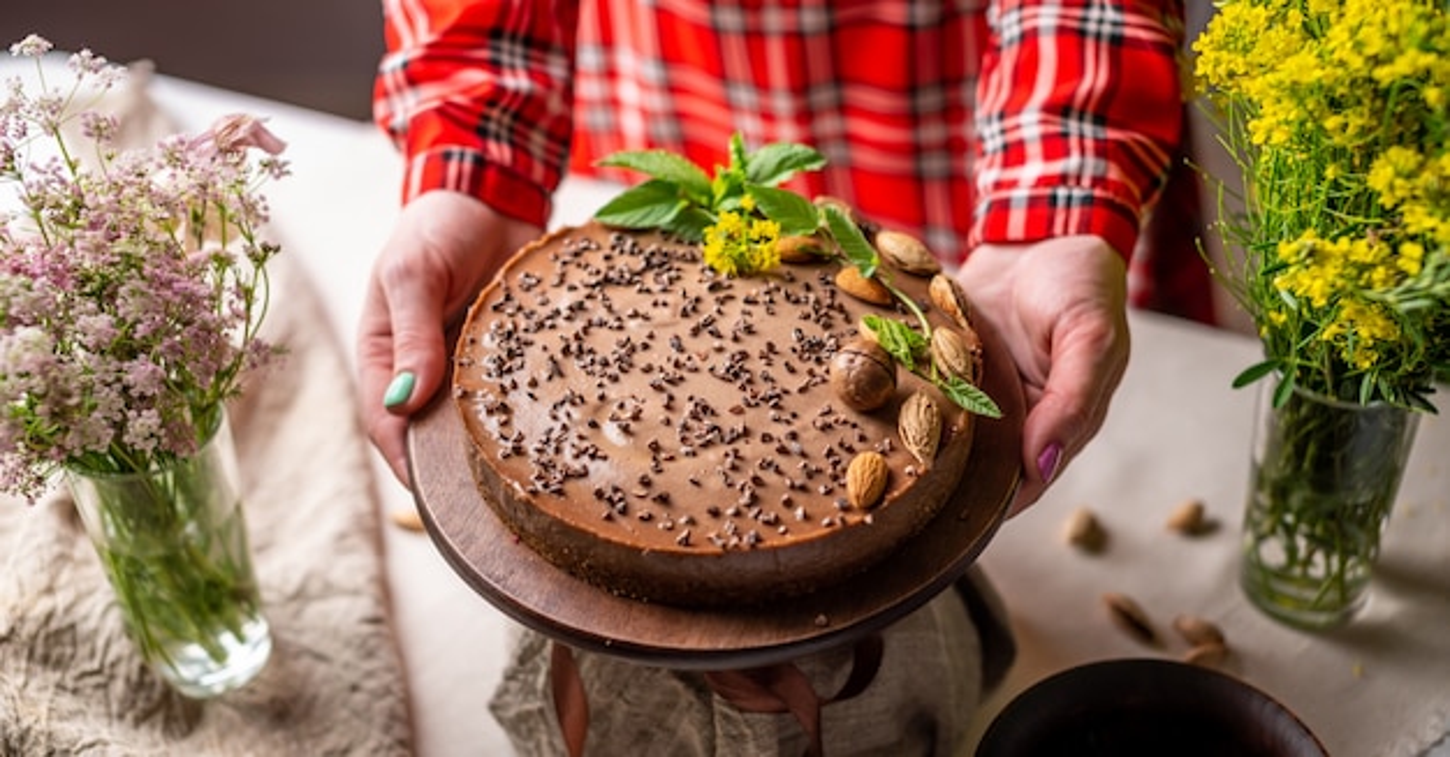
Teleop here, how wide is the glass vase @ column 181, row 566 so I can set the jaws? The glass vase @ column 181, row 566 is approximately 2.5 inches in width.
Camera-to-glass vase @ column 181, row 566 range? Relative to the camera, the glass vase @ column 181, row 566 sits at a depth of 41.9 inches.
Compute the real length of the wooden cake stand. Taking its longest dimension, the wooden cake stand measures about 8.4 inches.
I'm curious how long the chocolate mousse cake is. The physical length of the chocolate mousse cake comes to roughly 8.3 inches.
dist the glass vase @ column 181, row 566 to the chocolate mousse cake @ column 709, row 413? The real-world distance between the glass vase @ column 181, row 566 and the chocolate mousse cake @ column 709, row 413 is approximately 10.6 inches.
